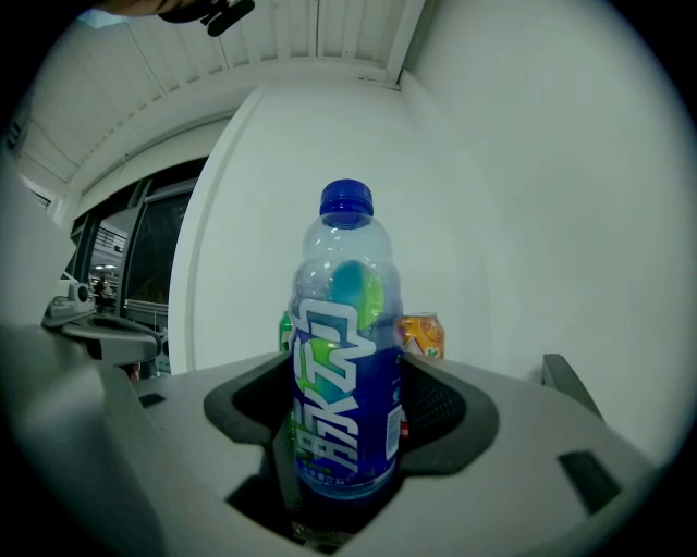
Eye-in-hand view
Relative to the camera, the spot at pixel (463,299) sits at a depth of 18.8 in.
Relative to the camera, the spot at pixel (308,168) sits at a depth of 21.2 in.
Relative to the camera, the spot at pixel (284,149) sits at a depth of 21.6 in.
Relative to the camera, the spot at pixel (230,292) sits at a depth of 17.1 in.
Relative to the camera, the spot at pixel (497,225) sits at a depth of 14.7 in.
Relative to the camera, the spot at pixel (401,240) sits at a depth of 20.2 in.
